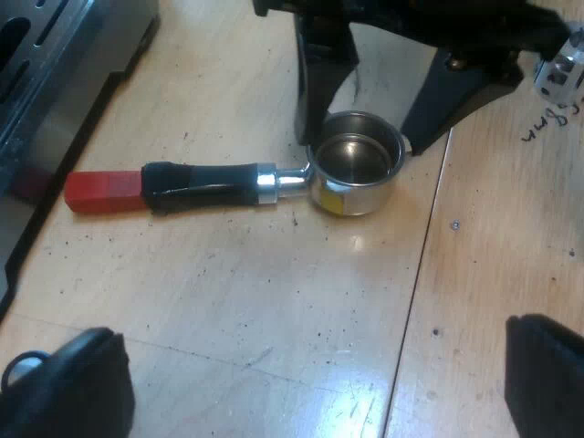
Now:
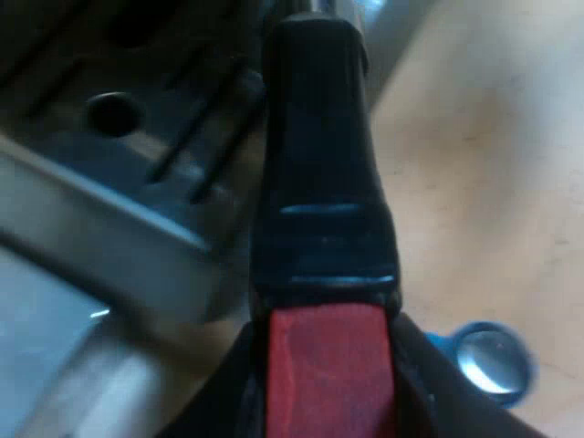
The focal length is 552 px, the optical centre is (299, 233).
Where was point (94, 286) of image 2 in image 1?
out of view
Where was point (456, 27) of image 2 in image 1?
[139, 102]
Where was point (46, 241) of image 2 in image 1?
out of view
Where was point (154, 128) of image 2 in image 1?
out of view
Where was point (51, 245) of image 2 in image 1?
out of view
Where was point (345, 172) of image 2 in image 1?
out of view
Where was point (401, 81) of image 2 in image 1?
[92, 160]
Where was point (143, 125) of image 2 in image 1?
out of view
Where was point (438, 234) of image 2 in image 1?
[116, 275]
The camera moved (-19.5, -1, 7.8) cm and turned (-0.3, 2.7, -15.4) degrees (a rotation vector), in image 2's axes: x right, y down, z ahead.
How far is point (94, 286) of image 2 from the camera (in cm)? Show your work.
In image 1: out of view, so can't triangulate
Depth ≈ 17.7 cm
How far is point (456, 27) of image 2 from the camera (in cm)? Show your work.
In image 1: (139, 102)
Lens distortion: small
Without the rotation = (139, 102) rotated by (0.3, -2.7, 15.4) degrees = (152, 55)
Shift in x = 152 - 456 = -304 px
Pixels from centre = 152 - 299 = -147 px
Depth = (focal length · move right - pixels from centre · move ahead) / shift = (552 · (-19.5) - (-147) · 7.8) / (-304) = (-10764 - (-1146.6)) / (-304) = -9617.4 / (-304) = 31.6 cm
